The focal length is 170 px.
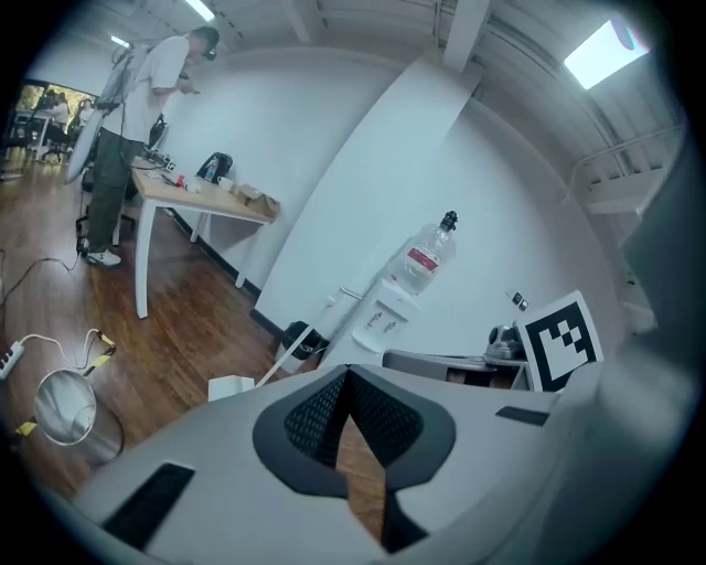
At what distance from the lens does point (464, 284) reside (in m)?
1.172

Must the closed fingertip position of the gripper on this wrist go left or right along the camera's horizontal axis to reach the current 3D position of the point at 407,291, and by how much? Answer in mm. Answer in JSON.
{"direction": "right", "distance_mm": 375}

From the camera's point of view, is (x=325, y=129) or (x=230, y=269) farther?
(x=230, y=269)

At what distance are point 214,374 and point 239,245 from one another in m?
1.192

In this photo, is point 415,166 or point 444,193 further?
point 444,193

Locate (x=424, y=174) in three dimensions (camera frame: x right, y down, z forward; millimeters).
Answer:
(567, -772, 1092)

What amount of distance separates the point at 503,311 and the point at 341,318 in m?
1.440

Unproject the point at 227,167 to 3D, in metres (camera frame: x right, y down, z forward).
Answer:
(-1.217, -1.093, 1.267)

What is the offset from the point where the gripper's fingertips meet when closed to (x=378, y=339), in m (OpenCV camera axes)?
(0.190, 0.374, 0.965)

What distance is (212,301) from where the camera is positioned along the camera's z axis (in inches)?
43.19

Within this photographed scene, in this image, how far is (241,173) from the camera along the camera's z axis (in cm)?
133.6

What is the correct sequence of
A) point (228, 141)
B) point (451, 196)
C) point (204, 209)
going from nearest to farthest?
point (204, 209)
point (451, 196)
point (228, 141)

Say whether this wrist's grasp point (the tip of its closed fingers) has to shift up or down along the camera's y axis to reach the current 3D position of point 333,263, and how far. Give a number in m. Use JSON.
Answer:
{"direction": "up", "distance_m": 0.140}

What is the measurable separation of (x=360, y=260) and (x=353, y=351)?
0.620 metres

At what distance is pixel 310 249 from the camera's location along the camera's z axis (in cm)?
109.3

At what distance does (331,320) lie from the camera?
1.389 metres

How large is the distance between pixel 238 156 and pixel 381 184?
5.051 ft

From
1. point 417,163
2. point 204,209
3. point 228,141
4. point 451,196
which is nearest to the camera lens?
point 204,209

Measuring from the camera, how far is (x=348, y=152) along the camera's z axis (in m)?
0.951

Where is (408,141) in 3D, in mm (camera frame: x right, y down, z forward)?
(385, -877, 878)

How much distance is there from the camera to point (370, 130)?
0.901 meters

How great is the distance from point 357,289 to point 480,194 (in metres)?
1.258

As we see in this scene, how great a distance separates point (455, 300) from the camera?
1204 mm

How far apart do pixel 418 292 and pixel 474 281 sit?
54.2cm

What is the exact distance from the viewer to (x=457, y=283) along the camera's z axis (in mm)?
1182

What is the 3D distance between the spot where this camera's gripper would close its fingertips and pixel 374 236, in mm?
968

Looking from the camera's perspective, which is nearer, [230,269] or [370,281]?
[370,281]
